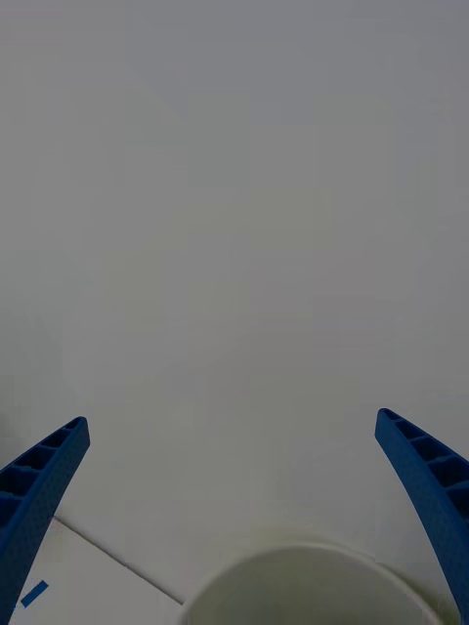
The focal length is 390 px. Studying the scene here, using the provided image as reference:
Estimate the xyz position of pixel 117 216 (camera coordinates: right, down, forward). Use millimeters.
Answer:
(-99, -87, 337)

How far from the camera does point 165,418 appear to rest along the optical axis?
1.254 ft

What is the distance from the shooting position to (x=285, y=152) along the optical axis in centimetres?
23.9

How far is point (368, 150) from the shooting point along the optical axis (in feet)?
0.701

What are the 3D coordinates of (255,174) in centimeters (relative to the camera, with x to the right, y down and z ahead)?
(1.6, -9.4, 25.4)

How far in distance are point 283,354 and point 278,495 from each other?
140 mm

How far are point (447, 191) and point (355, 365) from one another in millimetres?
117

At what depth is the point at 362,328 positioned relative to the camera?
24.7cm

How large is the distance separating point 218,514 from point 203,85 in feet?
1.269

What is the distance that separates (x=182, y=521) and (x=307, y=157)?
406 mm

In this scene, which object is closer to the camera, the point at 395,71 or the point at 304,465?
the point at 395,71

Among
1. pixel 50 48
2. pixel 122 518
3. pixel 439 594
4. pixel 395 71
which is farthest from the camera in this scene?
pixel 122 518

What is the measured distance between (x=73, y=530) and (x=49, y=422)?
261 mm

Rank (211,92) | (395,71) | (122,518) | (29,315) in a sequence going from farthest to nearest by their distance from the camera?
(122,518), (29,315), (211,92), (395,71)

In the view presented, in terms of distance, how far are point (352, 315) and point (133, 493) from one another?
37.8cm

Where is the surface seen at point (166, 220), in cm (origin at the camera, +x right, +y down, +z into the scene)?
(-5.1, -7.7, 30.9)

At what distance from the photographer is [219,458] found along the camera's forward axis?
14.13 inches

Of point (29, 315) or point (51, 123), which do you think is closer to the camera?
point (51, 123)

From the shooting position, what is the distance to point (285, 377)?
0.285 metres

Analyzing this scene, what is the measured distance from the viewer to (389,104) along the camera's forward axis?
202mm

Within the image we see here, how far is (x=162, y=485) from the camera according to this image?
434mm

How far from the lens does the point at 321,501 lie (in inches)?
12.18
